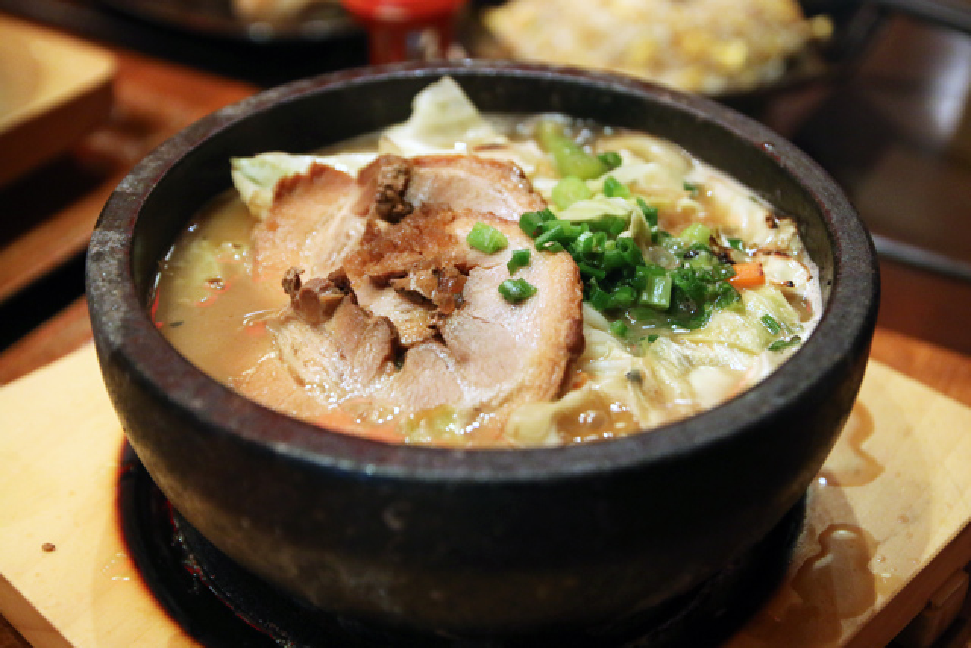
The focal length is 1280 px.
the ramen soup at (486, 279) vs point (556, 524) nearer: point (556, 524)
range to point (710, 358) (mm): 306
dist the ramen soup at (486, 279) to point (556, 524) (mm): 82
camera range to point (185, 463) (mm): 262
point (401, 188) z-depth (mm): 333
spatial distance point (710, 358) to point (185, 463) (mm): 126
